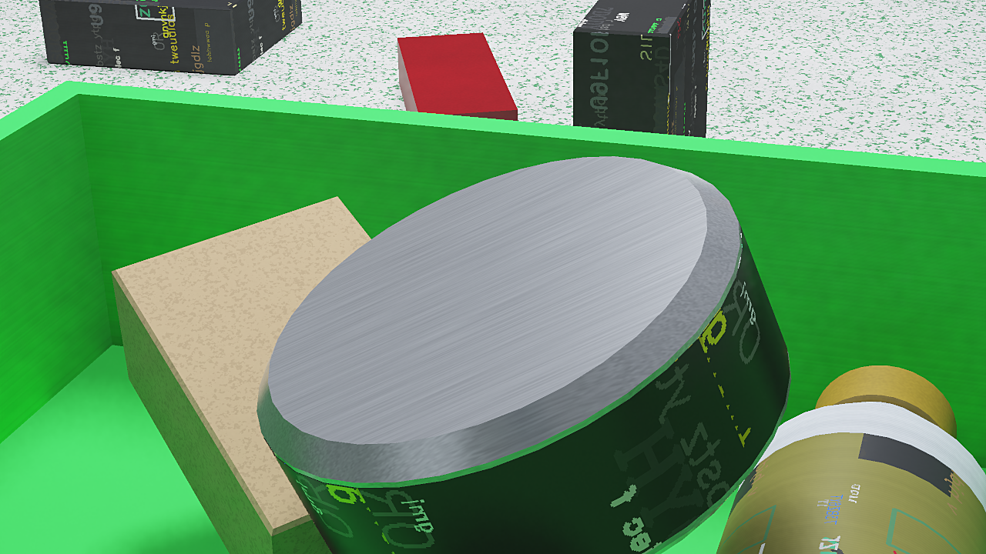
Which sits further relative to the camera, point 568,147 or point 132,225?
point 132,225

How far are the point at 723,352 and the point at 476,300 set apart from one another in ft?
0.140

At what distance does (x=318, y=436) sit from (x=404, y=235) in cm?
5.7

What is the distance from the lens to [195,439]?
12.53 inches

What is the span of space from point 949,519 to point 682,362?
2.94 inches

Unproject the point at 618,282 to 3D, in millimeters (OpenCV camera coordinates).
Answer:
(19, 1, 250)

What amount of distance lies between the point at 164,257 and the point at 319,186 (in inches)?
2.74

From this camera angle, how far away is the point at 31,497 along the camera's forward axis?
37.5 cm

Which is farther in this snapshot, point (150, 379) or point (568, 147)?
point (568, 147)

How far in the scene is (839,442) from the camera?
0.295 meters

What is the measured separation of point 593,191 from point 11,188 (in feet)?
0.570

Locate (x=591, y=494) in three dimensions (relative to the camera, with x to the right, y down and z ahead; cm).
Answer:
(1.4, 3.1, 23.5)

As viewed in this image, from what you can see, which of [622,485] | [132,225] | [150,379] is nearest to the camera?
[622,485]

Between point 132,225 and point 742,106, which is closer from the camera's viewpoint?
point 132,225

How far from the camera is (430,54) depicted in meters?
0.621

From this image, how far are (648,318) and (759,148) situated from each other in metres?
0.140

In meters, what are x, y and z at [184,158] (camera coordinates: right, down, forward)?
(-0.078, -0.030, 0.411)

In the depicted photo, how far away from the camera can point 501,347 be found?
0.811ft

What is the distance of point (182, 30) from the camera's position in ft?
2.164

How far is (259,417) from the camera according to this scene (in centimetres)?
26.6

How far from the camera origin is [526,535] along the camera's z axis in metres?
0.237

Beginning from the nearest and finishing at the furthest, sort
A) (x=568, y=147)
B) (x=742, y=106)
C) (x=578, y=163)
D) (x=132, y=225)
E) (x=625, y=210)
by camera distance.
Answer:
(x=625, y=210) → (x=578, y=163) → (x=568, y=147) → (x=132, y=225) → (x=742, y=106)

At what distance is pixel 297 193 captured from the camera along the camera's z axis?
40.5cm
